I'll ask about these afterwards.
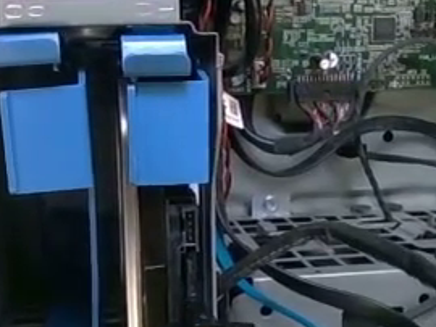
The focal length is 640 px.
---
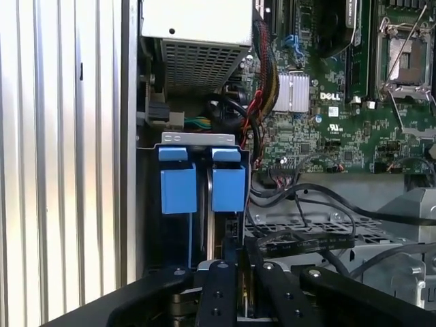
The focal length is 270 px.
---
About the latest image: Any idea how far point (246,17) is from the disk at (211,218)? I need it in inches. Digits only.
4.8
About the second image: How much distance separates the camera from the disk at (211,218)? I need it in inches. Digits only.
6.6
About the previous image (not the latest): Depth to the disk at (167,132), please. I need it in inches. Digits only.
6.2
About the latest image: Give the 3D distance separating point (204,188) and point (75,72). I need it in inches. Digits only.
8.7
